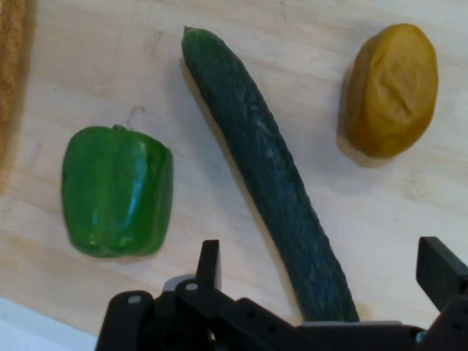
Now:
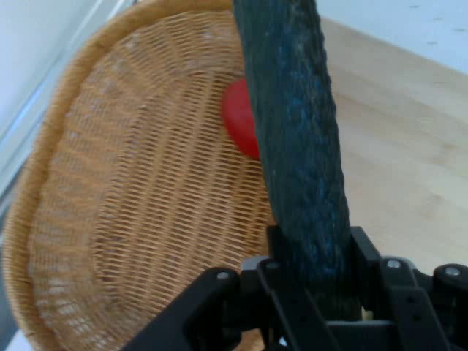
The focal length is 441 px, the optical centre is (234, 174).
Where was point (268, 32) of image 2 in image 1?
moved
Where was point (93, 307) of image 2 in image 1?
out of view
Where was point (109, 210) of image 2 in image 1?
out of view
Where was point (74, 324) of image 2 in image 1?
out of view
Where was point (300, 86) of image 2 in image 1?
moved
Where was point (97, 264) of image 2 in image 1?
out of view
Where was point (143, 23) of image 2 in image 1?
out of view
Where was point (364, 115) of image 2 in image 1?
out of view
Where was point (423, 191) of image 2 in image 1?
[149, 30]
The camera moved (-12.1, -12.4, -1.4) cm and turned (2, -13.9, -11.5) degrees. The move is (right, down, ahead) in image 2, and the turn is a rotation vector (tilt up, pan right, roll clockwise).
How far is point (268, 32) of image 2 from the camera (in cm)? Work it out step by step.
In image 1: it moved, so can't triangulate
Depth by eye ≈ 14.9 cm
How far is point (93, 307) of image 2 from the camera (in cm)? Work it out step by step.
In image 1: out of view, so can't triangulate
Depth by eye ≈ 40.3 cm
